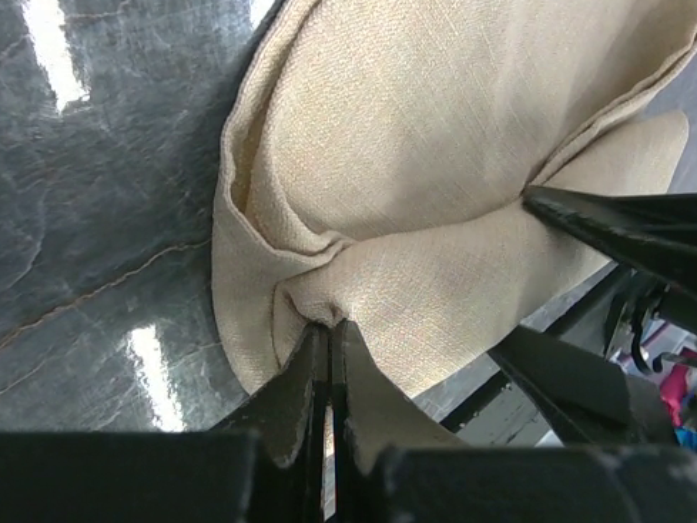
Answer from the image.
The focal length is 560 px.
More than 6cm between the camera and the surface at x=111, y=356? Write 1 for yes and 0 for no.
1
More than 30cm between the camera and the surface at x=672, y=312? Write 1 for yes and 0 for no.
1
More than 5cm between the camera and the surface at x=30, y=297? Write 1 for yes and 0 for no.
1
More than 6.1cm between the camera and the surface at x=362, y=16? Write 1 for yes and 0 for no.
1
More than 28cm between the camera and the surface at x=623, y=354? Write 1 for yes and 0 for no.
1
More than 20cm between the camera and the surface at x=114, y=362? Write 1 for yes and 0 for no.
0
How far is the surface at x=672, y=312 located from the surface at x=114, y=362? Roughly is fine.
47cm
